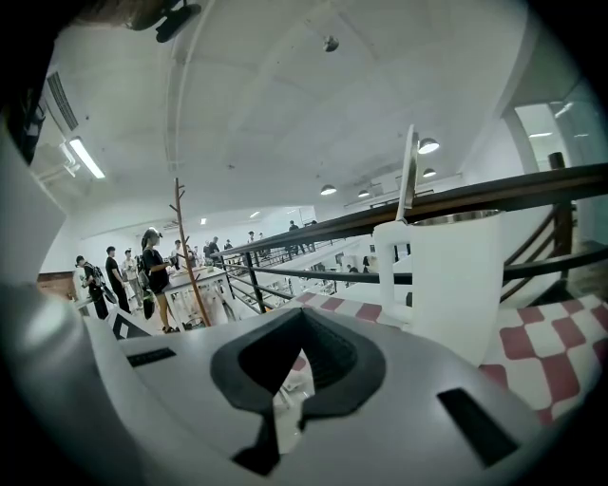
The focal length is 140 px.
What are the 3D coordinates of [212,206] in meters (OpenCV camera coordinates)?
(-3.127, -1.127, 4.252)

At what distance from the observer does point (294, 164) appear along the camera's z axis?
13.799ft

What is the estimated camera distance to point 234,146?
9.274 ft

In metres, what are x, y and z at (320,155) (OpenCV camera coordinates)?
(0.453, -2.585, 3.982)

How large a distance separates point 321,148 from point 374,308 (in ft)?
14.275

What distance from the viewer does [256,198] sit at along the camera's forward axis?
487.5 cm

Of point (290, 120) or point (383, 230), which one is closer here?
point (383, 230)

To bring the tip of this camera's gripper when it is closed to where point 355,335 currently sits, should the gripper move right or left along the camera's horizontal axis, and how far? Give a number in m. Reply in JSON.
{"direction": "right", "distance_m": 0.035}

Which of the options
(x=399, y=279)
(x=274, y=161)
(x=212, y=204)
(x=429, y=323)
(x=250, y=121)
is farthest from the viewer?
(x=212, y=204)

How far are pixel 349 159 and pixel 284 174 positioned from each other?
7.329 ft

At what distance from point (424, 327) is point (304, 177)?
5.301 m

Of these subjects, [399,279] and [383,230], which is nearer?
[383,230]

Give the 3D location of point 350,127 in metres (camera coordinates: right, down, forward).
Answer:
(1.120, -2.844, 2.996)

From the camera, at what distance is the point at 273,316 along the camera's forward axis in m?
0.092

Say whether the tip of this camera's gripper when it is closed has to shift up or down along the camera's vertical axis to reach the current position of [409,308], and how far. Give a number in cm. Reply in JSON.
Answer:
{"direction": "down", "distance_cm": 7.1}

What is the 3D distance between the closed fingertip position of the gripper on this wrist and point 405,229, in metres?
0.189

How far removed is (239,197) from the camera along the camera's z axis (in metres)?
4.621

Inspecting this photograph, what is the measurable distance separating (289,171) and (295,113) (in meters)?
1.992

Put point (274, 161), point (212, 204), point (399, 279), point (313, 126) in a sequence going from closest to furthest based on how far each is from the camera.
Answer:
point (399, 279) < point (313, 126) < point (274, 161) < point (212, 204)

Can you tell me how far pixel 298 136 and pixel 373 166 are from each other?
3.273 meters

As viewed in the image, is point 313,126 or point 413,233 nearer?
point 413,233

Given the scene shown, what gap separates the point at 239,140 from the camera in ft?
8.995

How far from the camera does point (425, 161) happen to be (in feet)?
12.069

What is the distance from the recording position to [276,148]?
3.332 m

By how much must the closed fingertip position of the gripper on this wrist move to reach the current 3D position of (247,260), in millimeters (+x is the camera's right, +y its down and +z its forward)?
(-538, 139, 1174)

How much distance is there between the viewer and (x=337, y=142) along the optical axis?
11.604 feet

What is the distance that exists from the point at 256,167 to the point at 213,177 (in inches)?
48.82
